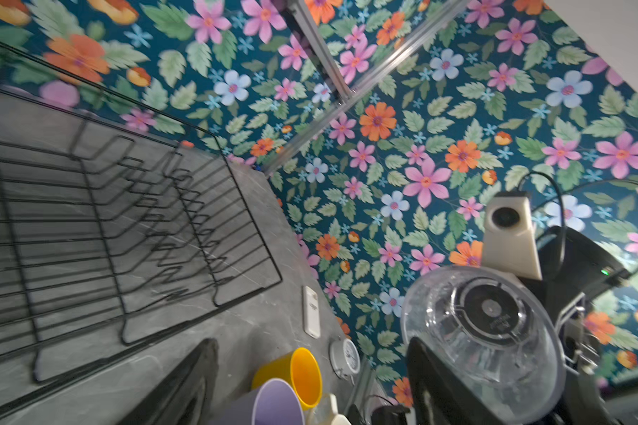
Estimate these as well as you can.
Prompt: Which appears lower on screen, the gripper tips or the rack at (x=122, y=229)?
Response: the gripper tips

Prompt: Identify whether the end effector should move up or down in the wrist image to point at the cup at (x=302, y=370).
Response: down

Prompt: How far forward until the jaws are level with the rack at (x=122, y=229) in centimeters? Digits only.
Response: 26.1

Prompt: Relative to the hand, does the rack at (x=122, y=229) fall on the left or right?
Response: left

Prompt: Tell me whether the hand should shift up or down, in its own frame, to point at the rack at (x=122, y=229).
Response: down

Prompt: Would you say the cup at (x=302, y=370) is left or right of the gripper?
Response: left

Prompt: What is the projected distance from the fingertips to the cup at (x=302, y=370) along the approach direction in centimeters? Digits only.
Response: 20.2

